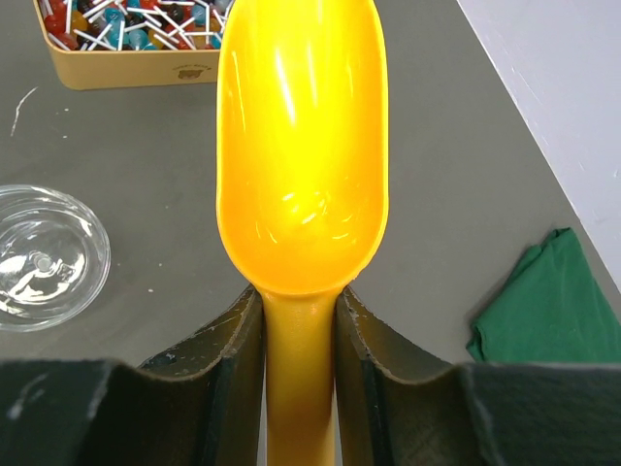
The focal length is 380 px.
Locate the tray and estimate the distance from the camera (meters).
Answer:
[127,71], 0.280 meters

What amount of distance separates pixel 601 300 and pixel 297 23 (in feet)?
1.848

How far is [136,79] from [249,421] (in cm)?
28.7

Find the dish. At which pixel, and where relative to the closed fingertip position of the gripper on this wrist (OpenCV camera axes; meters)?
(44,256), offset (-0.181, -0.006, 0.112)

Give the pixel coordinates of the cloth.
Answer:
[543, 311]

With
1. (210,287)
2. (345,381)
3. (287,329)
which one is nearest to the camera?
(345,381)

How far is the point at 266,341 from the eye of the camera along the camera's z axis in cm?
12.4

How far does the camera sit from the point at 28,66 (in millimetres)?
275

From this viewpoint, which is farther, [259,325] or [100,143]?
[100,143]

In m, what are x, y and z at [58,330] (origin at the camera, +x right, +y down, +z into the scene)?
(-0.174, 0.065, 0.260)

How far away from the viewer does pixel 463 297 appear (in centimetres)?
42.5

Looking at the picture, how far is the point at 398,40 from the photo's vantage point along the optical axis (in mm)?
440

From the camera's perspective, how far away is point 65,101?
282 millimetres

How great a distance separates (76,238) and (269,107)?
214 millimetres

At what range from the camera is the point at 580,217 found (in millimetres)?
544

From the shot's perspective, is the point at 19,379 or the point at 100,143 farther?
the point at 100,143

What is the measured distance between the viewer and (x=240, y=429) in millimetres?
80

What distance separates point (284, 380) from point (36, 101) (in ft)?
0.932

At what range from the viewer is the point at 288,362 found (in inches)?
4.80

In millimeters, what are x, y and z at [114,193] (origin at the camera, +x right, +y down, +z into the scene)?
(-150, -32, 288)
